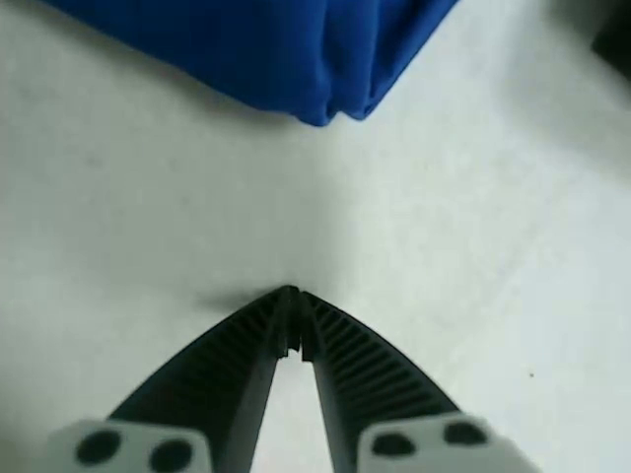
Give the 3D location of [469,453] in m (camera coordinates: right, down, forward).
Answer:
(0.025, 0.035, 0.071)

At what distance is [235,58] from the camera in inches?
3.99

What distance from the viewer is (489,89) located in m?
0.119

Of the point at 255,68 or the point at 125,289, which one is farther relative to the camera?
the point at 125,289

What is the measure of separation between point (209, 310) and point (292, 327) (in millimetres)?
30

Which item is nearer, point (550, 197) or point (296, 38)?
point (296, 38)

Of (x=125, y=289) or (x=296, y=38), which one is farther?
(x=125, y=289)

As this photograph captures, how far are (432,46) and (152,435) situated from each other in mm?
105

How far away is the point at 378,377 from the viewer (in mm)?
92

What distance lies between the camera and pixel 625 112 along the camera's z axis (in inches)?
4.91

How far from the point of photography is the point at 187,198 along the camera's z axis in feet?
0.403

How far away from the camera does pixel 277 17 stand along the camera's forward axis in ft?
0.305

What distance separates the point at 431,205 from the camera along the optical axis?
0.131m

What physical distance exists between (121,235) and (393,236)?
7.8 cm

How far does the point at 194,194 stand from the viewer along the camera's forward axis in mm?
123

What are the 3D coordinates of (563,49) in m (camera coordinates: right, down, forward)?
(0.066, -0.047, 0.116)

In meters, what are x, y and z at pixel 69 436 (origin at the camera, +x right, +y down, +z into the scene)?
(-0.038, 0.033, 0.071)

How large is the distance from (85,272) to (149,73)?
0.194 feet

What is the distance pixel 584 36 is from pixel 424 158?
0.050 m

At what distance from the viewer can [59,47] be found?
4.14 inches
